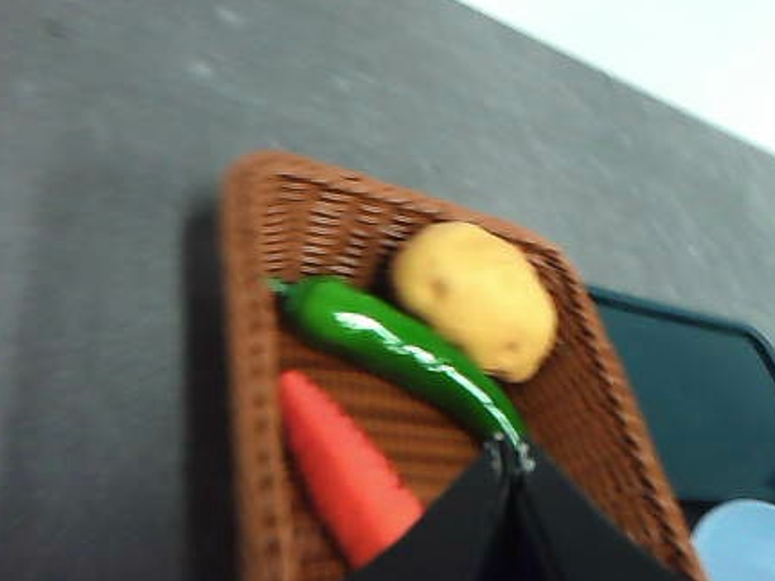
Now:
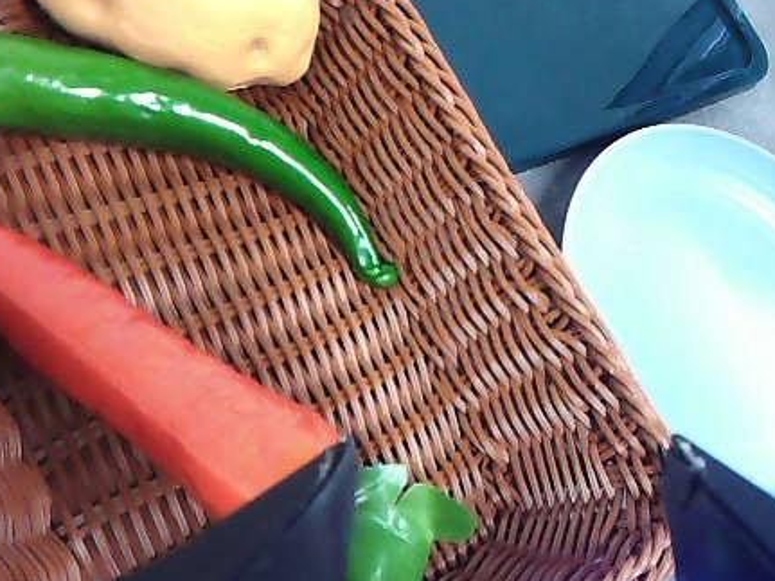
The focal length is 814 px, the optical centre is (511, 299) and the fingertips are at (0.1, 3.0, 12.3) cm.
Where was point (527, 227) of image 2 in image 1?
[673, 521]
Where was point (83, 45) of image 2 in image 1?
[407, 315]
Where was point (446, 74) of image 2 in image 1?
[629, 402]
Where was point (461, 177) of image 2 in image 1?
[627, 473]
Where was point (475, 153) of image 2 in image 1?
[641, 459]
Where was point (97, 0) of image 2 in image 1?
[435, 291]
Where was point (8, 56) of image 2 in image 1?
[364, 305]
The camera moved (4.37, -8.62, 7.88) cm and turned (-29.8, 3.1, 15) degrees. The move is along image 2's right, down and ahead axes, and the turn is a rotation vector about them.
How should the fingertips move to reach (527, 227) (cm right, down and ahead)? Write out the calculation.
Match in image 1: (673, 521)
Lens distortion: small
With the camera's turn undone = (673, 521) rotated by (29.8, -3.1, -15) degrees = (624, 48)
Shift in y = 48 - 227 = -179 px
Pixels from centre = 48 - 299 = -251 px
Depth = (focal length * move down - pixels from centre * move ahead) / shift = (814 * (-8.62) - (-251) * 7.88) / (-179) = (-7016.68 - (-1977.88)) / (-179) = -5038.8 / (-179) = 28.1 cm
Right of the camera = (x - centre x) * depth / focal length = (527 - 511) * 28.1 / 814 = 0.6 cm
Down from the camera = (y - centre y) * depth / focal length = (227 - 299) * 28.1 / 814 = -2.5 cm
From the fingertips = (right, down, depth) - fingertips = (0.6, -2.5, 28.1) - (0.1, 3.0, 12.3) = (0.5, -5.5, 15.8) cm
Between the fingers? no
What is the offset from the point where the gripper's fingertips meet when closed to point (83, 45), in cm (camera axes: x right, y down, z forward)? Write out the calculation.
Match in image 1: (407, 315)
Lens distortion: small
With the camera's turn undone = (407, 315) rotated by (29.8, -3.1, -15) degrees = (292, -103)
Shift in x = 292 - 83 = 209 px
Pixels from centre = 292 - 511 = -219 px
Depth = (focal length * move right - pixels from centre * move ahead) / shift = (814 * 4.37 - (-219) * 7.88) / 209 = (3557.18 - (-1725.72)) / 209 = 5282.9 / 209 = 25.3 cm
Right of the camera = (x - centre x) * depth / focal length = (83 - 511) * 25.3 / 814 = -13.3 cm
Down from the camera = (y - centre y) * depth / focal length = (45 - 299) * 25.3 / 814 = -7.9 cm
From the fingertips = (right, down, depth) - fingertips = (-13.3, -7.9, 25.3) - (0.1, 3.0, 12.3) = (-13.4, -10.9, 13.0) cm
Between the fingers? no
